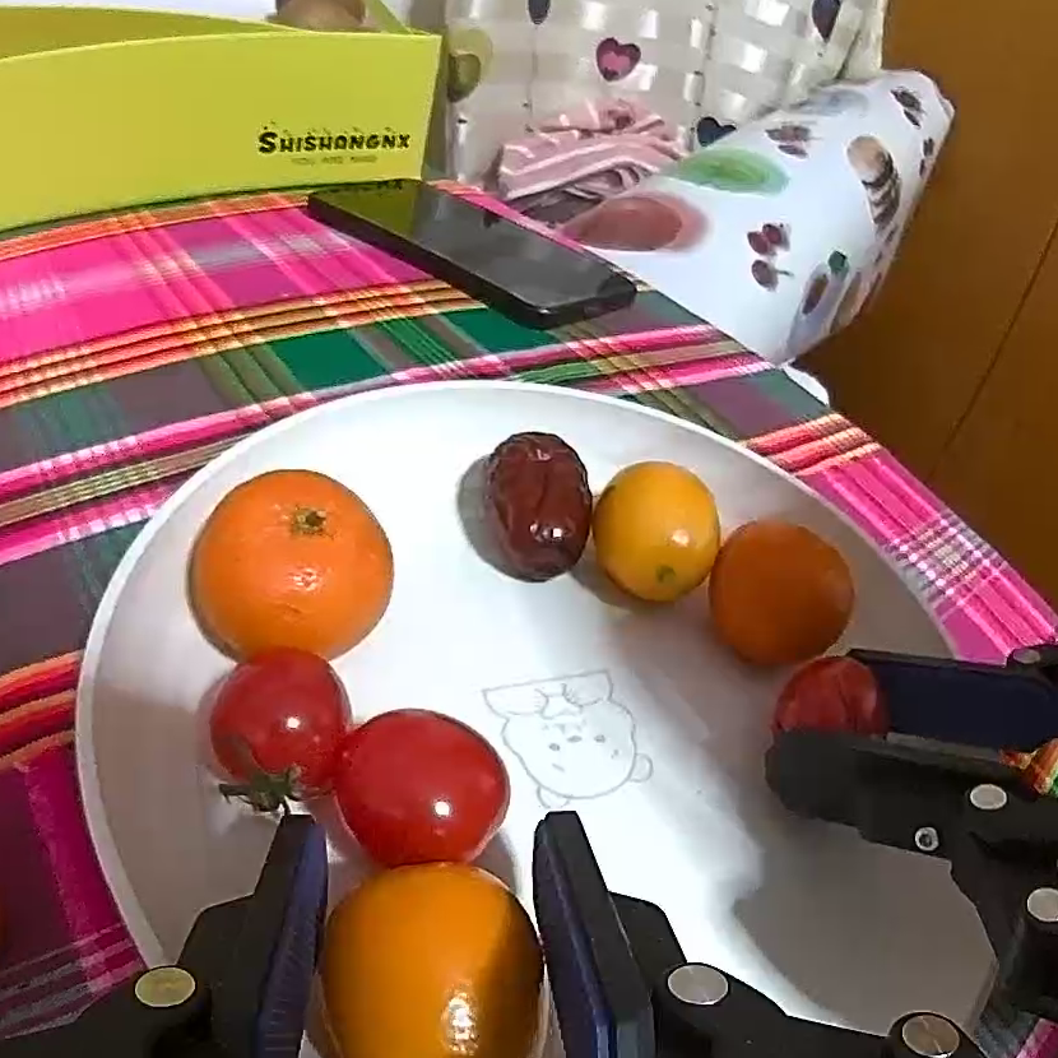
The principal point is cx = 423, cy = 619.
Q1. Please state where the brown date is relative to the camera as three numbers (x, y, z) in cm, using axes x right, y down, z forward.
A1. (2.6, -3.2, 18.1)

